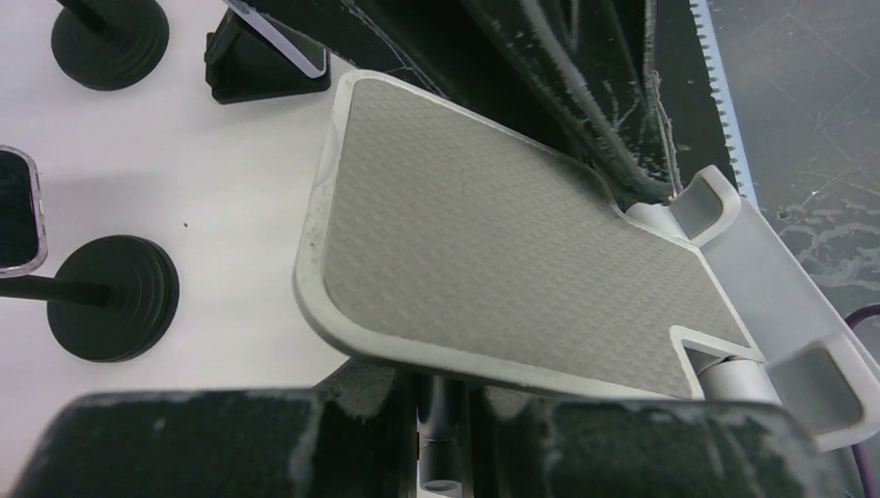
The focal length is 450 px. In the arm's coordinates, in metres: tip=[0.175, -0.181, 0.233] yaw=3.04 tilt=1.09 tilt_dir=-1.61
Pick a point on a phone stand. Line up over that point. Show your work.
Phone stand: at (111, 293)
Going straight down, the gripper lands at: (440, 306)
Gap right in the picture ≈ -0.312 m
Gap up in the picture ≈ 0.032 m
Picture right, in the arm's axes = (cos(yaw), sin(yaw)) = (cos(3.04), sin(3.04)) = (-0.995, 0.101)
Picture up, in the arm's axes = (-sin(yaw), cos(yaw)) = (-0.101, -0.995)
Move = gap right × picture right + gap up × picture up = -0.312 × (-0.995, 0.101) + 0.032 × (-0.101, -0.995) = (0.307, -0.063) m
Goal = tip + move = (0.175, -0.181) + (0.307, -0.063) = (0.482, -0.244) m
Distance to move = √(0.307² + (-0.063)²) = 0.313 m
Lined up to begin with (within 0.02 m)? 0.313 ≥ 0.02, so no
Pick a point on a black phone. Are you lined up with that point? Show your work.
Black phone: at (23, 232)
Going straight down, the gripper lands at: (440, 306)
Gap right in the picture ≈ -0.239 m
Gap up in the picture ≈ 0.049 m
Picture right, in the arm's axes = (cos(yaw), sin(yaw)) = (cos(3.04), sin(3.04)) = (-0.995, 0.101)
Picture up, in the arm's axes = (-sin(yaw), cos(yaw)) = (-0.101, -0.995)
Move = gap right × picture right + gap up × picture up = -0.239 × (-0.995, 0.101) + 0.049 × (-0.101, -0.995) = (0.233, -0.073) m
Goal = tip + move = (0.175, -0.181) + (0.233, -0.073) = (0.408, -0.254) m
Distance to move = √(0.233² + (-0.073)²) = 0.244 m
Lined up (within 0.02 m)? 0.244 ≥ 0.02, so no
